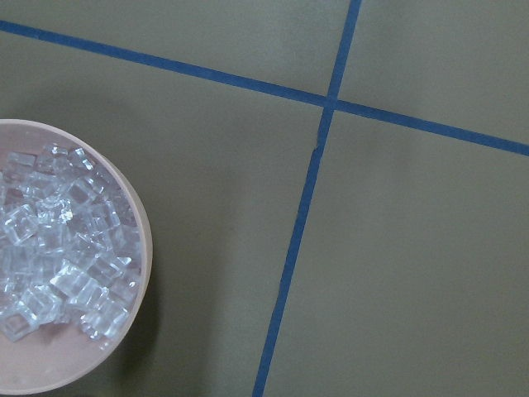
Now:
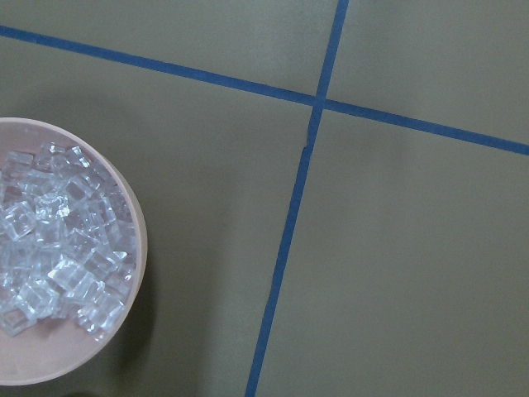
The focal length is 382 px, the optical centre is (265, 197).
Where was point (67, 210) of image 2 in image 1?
[70, 214]
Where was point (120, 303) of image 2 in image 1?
[124, 310]
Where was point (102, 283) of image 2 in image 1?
[105, 289]
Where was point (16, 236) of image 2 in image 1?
[18, 240]
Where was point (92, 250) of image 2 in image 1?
[96, 255]
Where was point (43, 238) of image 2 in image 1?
[45, 243]
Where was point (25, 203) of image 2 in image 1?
[26, 206]
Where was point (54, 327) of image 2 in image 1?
[56, 332]
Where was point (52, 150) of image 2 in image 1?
[54, 152]
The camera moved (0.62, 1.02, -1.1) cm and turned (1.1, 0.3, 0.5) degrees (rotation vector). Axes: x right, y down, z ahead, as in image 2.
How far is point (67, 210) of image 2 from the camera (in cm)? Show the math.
In image 1: (70, 214)
Lens distortion: small
Corrected for the turn = (70, 214) rotated by (-1.1, -0.3, -0.5) degrees = (67, 223)
Disparity in y = 223 - 210 = 13 px
Pixels from centre = 223 - 197 = 26 px
Depth = (focal length * move down - pixels from centre * move ahead) / disparity = (382 * 1.02 - 26 * (-1.1)) / 13 = (389.64 - (-28.6)) / 13 = 418.24 / 13 = 32.2 cm
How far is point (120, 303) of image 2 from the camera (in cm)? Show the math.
In image 1: (124, 310)
Lens distortion: small
Corrected for the turn = (124, 310) rotated by (-1.1, -0.3, -0.5) degrees = (122, 319)
Disparity in y = 319 - 303 = 16 px
Pixels from centre = 319 - 197 = 122 px
Depth = (focal length * move down - pixels from centre * move ahead) / disparity = (382 * 1.02 - 122 * (-1.1)) / 16 = (389.64 - (-134.2)) / 16 = 523.84 / 16 = 32.7 cm
